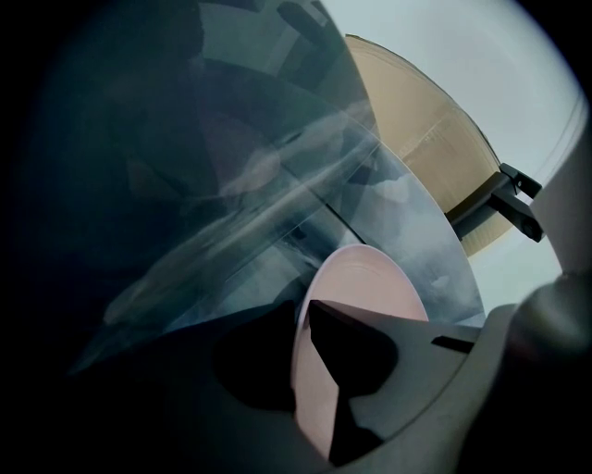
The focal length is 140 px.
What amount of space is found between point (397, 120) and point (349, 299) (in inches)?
13.56

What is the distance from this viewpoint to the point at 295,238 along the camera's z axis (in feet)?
0.508

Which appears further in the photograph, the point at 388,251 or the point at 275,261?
the point at 388,251

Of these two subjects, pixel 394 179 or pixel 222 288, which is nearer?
pixel 222 288

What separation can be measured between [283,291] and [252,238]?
66mm

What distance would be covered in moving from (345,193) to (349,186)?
13mm

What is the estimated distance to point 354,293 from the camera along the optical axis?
5.72 inches

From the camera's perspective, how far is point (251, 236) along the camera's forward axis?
64 mm

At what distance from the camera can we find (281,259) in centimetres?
13.0

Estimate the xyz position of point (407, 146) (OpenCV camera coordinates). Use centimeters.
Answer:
(22.8, -18.4, 21.6)

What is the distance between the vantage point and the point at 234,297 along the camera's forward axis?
0.295 feet

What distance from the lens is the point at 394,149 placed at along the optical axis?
0.767ft

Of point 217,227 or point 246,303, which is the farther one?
point 246,303

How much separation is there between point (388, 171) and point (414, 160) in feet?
0.508

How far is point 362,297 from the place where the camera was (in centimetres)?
14.8

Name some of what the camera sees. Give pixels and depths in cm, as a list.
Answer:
- plate (370, 279): 16.2 cm

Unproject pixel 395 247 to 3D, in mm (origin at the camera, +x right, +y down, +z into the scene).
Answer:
(159, 21, 200)

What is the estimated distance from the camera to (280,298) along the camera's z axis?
4.32 inches
